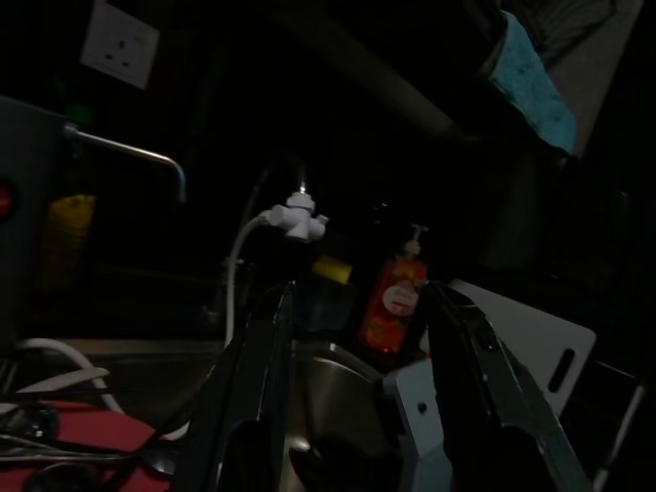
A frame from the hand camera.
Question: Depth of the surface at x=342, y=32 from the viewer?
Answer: roughly 24.7 in

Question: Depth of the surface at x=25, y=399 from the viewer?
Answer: roughly 12.6 in

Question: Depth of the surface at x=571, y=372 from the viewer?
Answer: roughly 28.3 in

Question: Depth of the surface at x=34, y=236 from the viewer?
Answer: roughly 14.2 in

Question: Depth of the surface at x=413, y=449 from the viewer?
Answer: roughly 8.4 in

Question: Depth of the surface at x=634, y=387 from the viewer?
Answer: roughly 27.3 in

